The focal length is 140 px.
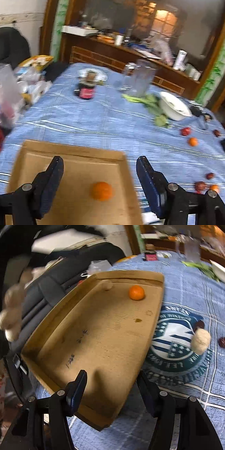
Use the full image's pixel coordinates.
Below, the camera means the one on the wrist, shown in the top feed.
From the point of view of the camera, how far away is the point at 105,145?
1.058 ft

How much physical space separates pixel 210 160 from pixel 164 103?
0.895ft

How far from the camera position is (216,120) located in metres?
0.703

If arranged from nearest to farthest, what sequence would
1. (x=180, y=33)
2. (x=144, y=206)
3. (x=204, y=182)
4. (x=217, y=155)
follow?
(x=144, y=206), (x=204, y=182), (x=217, y=155), (x=180, y=33)

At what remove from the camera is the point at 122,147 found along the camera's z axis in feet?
1.101

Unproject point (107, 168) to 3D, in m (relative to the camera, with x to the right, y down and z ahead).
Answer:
(-0.008, 0.114, 0.275)

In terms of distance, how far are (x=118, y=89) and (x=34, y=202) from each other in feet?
1.776

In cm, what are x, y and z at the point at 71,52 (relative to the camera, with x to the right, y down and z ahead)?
(-34.7, -52.5, 113.2)

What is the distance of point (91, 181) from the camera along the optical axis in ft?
0.785

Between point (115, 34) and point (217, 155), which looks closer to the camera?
point (217, 155)

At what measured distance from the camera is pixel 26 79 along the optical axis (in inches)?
30.61

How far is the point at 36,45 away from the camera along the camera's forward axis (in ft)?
4.210

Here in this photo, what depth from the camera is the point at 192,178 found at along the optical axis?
0.321 metres

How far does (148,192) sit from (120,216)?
0.593 feet

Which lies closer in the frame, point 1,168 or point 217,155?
point 1,168

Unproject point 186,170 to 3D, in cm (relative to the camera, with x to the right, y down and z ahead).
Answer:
(21.0, 15.8, 33.6)

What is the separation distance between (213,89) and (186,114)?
92.6cm

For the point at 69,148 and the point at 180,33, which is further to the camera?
the point at 180,33

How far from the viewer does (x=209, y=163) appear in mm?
393

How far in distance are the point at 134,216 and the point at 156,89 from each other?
612 millimetres

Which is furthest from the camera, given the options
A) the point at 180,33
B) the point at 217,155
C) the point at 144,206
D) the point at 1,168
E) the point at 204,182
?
the point at 180,33

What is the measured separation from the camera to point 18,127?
0.893 feet

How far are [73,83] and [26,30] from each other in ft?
3.847
